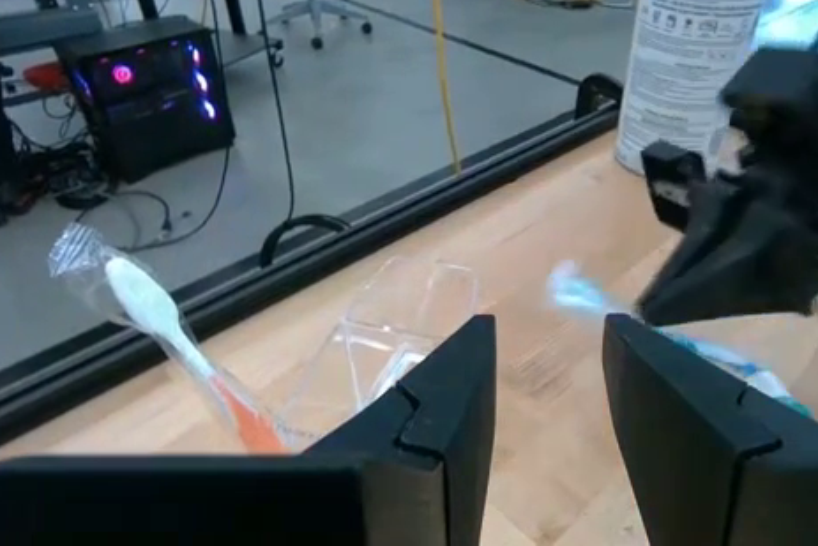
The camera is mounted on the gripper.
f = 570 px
<question>quick check: the toothbrush seen at (145, 301) left or right of the tool tip</question>
<answer>Confirmed: left.</answer>
<question>how far do I still have to push forward to be even with the toothbrush seen at (145, 301)</question>
<answer>Roughly 8.2 cm.</answer>
